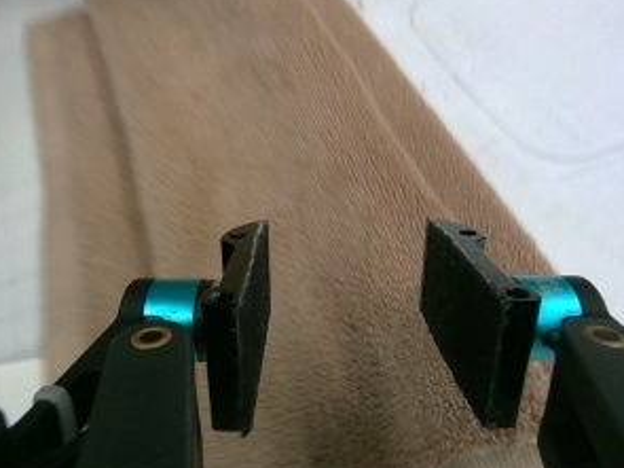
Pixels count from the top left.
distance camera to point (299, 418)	152 mm
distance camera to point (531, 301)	72 mm
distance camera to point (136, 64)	272 mm
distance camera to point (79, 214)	228 mm
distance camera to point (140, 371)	62 mm
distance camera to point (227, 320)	74 mm
